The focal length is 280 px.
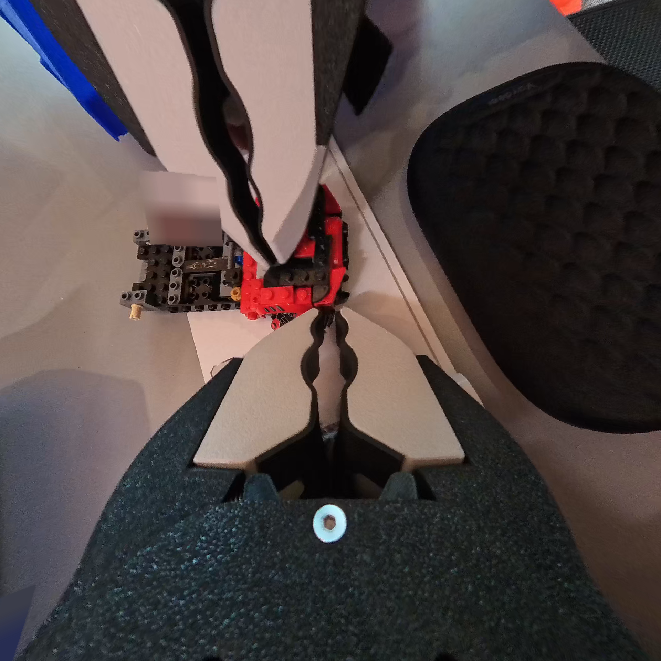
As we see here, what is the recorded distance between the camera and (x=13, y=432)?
0.172 m

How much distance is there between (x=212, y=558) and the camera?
0.046m

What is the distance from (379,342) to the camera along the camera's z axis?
3.99 inches

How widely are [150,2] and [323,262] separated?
0.090m

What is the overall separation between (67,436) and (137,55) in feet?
0.640

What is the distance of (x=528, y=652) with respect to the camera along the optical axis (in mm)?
37

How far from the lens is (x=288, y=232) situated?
11.4cm

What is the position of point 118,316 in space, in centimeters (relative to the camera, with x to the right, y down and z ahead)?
(-13.7, -0.9, 17.9)

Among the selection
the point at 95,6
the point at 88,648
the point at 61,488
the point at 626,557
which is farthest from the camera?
the point at 61,488

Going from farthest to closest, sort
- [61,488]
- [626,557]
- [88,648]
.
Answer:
[61,488]
[626,557]
[88,648]

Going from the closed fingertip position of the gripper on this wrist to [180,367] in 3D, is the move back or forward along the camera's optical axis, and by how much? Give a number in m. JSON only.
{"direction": "forward", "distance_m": 0.020}

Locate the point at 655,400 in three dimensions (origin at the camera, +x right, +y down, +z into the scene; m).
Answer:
(0.127, 0.027, 0.108)

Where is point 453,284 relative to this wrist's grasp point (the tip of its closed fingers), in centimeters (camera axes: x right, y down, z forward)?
(6.5, -1.5, 0.2)

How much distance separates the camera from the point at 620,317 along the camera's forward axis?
0.116 meters

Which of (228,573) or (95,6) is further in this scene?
(95,6)

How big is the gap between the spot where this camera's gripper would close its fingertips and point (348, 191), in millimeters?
82

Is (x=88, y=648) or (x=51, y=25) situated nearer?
(x=88, y=648)

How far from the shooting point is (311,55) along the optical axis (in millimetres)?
73

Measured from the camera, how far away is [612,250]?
0.400ft

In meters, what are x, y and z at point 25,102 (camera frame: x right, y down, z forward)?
(-0.268, -0.201, 0.244)

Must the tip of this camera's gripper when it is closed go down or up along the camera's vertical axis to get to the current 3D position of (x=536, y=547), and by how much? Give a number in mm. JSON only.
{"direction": "down", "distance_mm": 48}

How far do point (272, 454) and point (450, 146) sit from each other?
169mm

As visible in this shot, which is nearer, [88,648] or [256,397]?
[88,648]

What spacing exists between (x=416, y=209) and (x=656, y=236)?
103 millimetres

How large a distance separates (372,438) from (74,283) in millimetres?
231

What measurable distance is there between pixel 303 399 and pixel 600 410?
122mm

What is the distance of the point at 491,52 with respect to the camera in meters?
0.177
